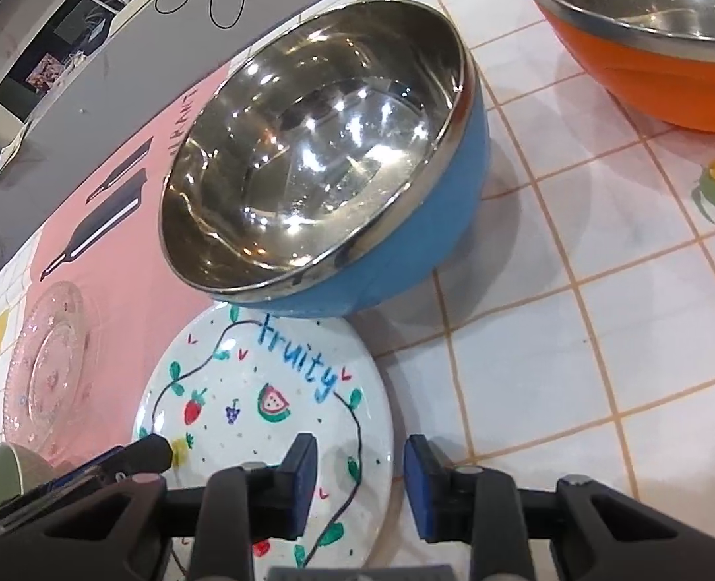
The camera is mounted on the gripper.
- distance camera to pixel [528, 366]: 15.6 cm
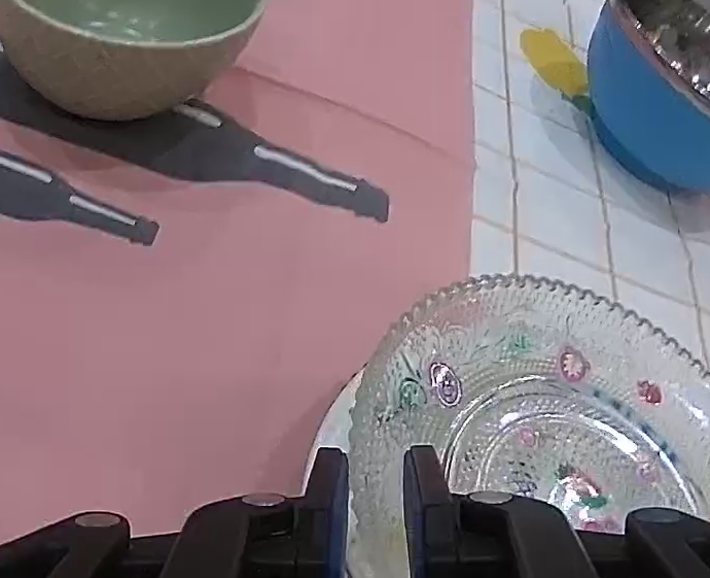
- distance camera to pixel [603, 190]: 35.1 cm
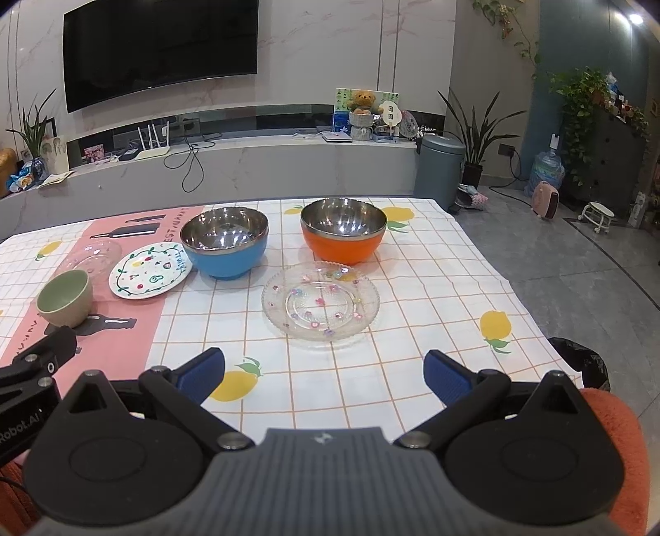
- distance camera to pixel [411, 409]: 27.8 cm
